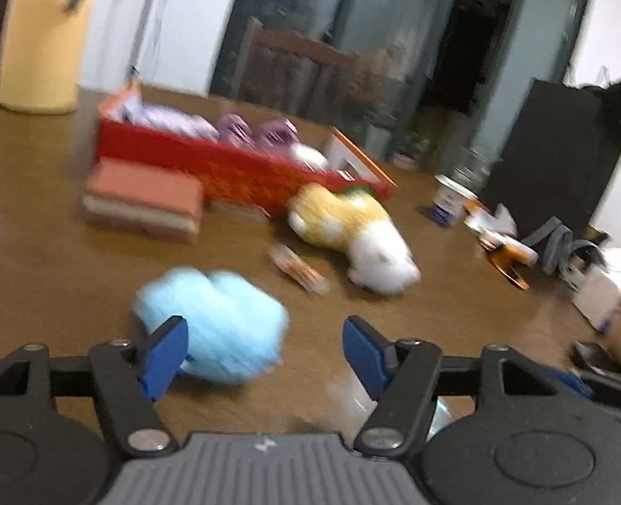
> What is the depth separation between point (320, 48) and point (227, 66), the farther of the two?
68 cm
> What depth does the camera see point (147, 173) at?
35 cm
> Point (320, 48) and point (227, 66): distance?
88 cm
